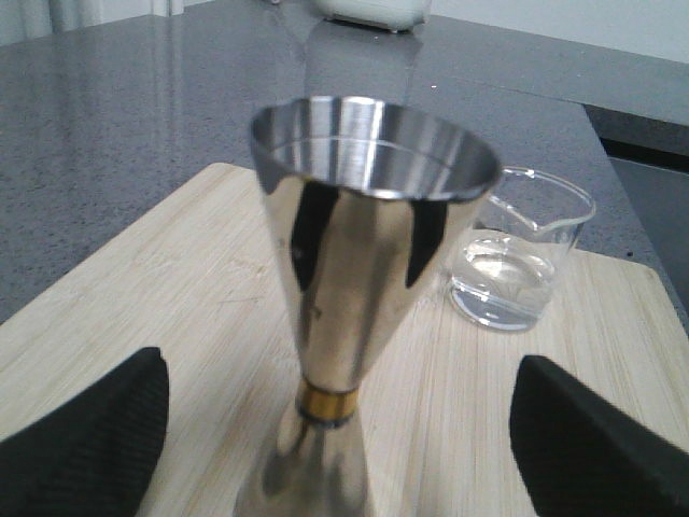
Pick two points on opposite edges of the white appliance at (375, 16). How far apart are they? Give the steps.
Real size ≈ 18.5 cm
Endpoints: (325, 16), (427, 16)
Apparent size = 427 − 325 = 102 px
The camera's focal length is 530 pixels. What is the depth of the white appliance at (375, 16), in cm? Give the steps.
Depth = focal length × real size ÷ apparent size = 530 × 18.5 ÷ 102 = 96.1 cm
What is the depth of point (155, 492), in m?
0.155
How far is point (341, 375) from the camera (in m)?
0.112
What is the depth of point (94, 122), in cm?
41.7
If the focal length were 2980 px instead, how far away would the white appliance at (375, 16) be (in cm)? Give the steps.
Depth = focal length × real size ÷ apparent size = 2980 × 18.5 ÷ 102 = 540.5 cm
